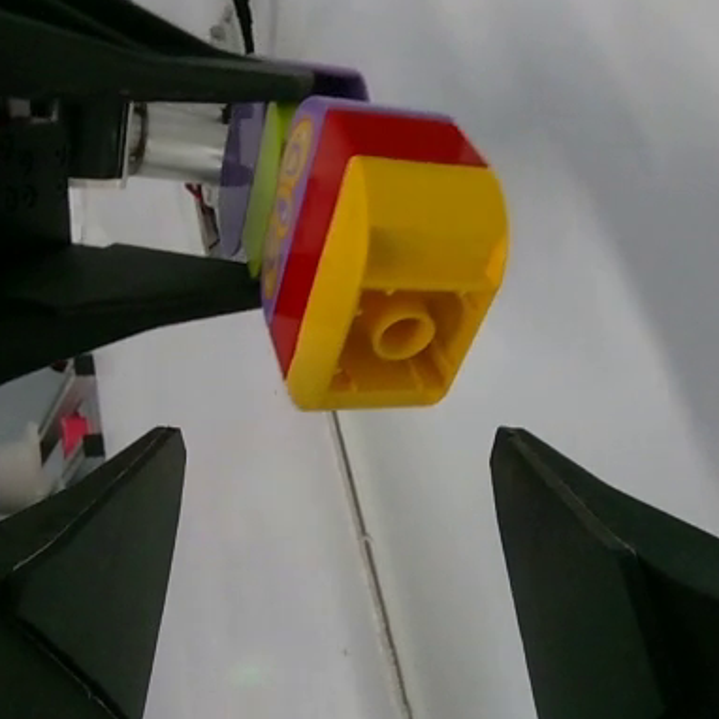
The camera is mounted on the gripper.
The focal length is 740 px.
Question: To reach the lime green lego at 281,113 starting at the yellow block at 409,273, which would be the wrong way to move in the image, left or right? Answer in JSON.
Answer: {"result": "right"}

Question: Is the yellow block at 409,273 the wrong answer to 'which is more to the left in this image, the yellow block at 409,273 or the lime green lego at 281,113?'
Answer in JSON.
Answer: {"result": "yes"}

